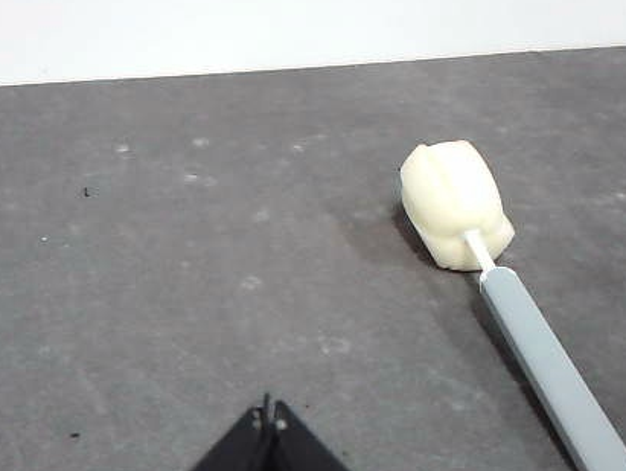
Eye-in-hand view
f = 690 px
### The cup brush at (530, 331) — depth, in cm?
32.4 cm

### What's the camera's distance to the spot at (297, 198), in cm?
49.4 cm

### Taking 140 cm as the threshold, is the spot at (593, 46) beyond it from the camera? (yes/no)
no

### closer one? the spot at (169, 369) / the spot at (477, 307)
the spot at (169, 369)

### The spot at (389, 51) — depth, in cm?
80.4 cm

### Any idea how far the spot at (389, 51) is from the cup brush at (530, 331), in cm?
54.2 cm

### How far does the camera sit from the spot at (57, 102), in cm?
66.4 cm

